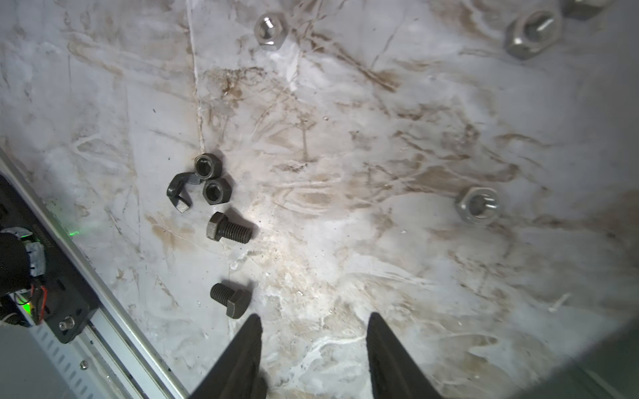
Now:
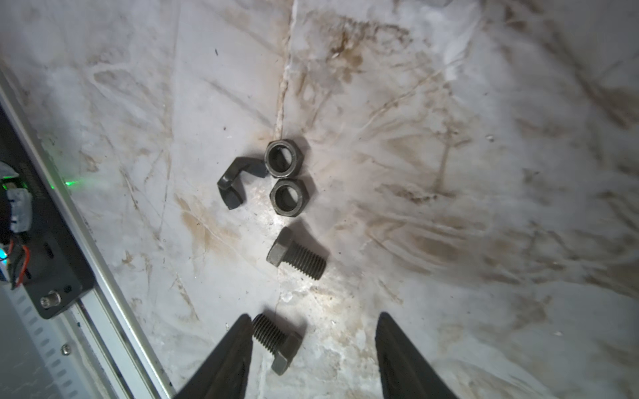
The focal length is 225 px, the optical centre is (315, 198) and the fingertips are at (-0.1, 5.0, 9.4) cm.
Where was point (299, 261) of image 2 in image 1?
[228, 231]
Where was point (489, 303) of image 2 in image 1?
[358, 225]
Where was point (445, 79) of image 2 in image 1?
[290, 91]
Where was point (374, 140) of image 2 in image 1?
[261, 139]
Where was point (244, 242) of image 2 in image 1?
[197, 235]
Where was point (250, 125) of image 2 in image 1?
[184, 151]
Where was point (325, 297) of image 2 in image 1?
[258, 257]
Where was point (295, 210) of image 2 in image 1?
[220, 198]
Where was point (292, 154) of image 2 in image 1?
[210, 161]
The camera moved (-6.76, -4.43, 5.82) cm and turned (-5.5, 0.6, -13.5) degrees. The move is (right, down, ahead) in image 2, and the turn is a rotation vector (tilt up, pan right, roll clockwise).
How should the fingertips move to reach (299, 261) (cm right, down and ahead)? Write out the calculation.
Same point in image 1: (228, 231)
Lens distortion: small
With the camera's turn undone = (228, 231) rotated by (5.5, -0.6, 13.5) degrees = (223, 188)
Disparity in x = 223 − 299 = -76 px
Pixels from centre = 223 − 315 = -92 px
Depth = (focal length × move right − pixels from centre × move ahead) ÷ disparity = (225 × (-6.76) − (-92) × 5.82) ÷ (-76) = (-1521 − (-535.44)) ÷ (-76) = -985.56 ÷ (-76) = 13.0 cm
Right of the camera ≈ -0.9 cm
Down from the camera ≈ 3.4 cm
Offset = (right, down, depth) − fingertips = (-0.9, 3.4, 13.0) − (-0.1, 5.0, 9.4) = (-0.8, -1.6, 3.6) cm
Would the fingertips close on that exact spot? no
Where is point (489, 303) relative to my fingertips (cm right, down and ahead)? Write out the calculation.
Same point in image 1: (358, 225)
Lens distortion: small
With the camera's turn undone = (358, 225) rotated by (5.5, -0.6, 13.5) degrees = (350, 212)
Disparity in x = 350 − 489 = -139 px
Pixels from centre = 350 − 315 = 35 px
Depth = (focal length × move right − pixels from centre × move ahead) ÷ disparity = (225 × (-6.76) − 35 × 5.82) ÷ (-139) = (-1521 − 203.7) ÷ (-139) = -1724.7 ÷ (-139) = 12.4 cm
Right of the camera ≈ 9.6 cm
Down from the camera ≈ 5.4 cm
Offset = (right, down, depth) − fingertips = (9.6, 5.4, 12.4) − (-0.1, 5.0, 9.4) = (9.7, 0.4, 3.0) cm
Would the fingertips close on that exact spot? no
